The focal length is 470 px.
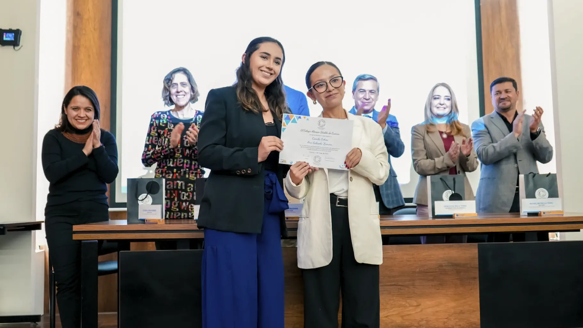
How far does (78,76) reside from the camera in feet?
13.8

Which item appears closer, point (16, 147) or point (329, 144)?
point (329, 144)

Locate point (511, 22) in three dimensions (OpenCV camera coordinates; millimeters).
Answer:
(2100, -1354, 4553)

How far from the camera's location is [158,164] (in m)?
2.90

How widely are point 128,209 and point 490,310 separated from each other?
189 centimetres

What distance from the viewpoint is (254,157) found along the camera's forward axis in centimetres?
165

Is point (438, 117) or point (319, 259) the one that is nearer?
point (319, 259)

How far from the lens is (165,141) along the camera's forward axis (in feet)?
9.57

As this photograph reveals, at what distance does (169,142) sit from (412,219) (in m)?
1.50

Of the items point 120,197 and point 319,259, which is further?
point 120,197

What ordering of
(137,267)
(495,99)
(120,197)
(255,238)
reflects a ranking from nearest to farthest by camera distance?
(255,238) < (137,267) < (495,99) < (120,197)

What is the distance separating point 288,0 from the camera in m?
4.44

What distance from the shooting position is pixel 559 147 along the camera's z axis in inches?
155

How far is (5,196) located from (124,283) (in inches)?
78.4

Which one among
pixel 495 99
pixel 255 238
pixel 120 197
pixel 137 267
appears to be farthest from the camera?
pixel 120 197

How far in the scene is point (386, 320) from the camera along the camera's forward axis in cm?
236

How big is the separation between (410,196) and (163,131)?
2.44 metres

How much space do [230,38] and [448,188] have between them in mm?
2677

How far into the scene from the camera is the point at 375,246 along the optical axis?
1.88 metres

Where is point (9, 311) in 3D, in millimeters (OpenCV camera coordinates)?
(-2103, 1098, 3503)

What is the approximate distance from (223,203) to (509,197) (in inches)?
83.4

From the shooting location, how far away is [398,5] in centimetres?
453

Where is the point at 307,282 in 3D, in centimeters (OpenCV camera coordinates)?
(6, 48, 191)
